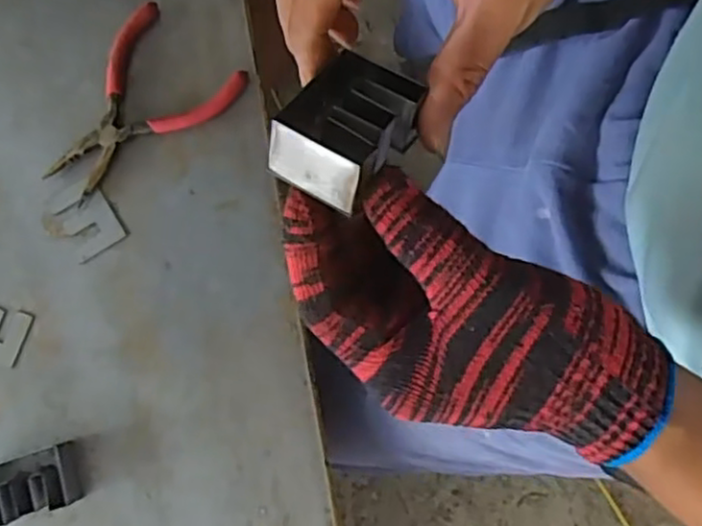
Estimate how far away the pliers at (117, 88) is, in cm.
51.1
